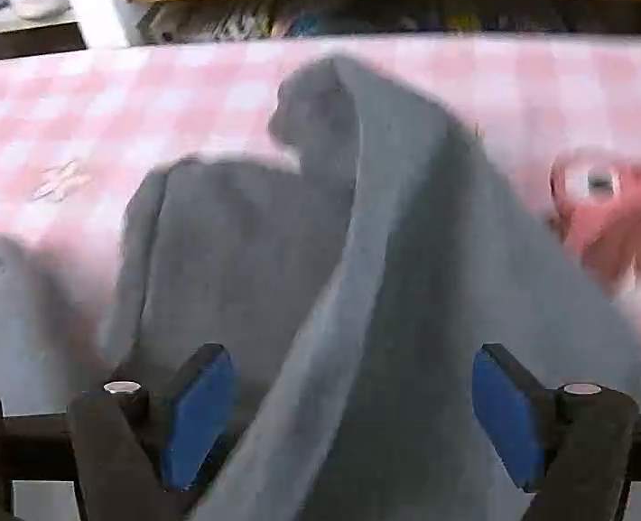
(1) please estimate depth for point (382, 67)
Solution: approx. 40.8 cm
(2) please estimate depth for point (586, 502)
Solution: approx. 6.6 cm
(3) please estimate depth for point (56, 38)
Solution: approx. 57.0 cm
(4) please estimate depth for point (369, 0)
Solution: approx. 49.8 cm
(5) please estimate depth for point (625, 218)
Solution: approx. 29.7 cm
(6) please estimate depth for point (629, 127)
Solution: approx. 33.7 cm
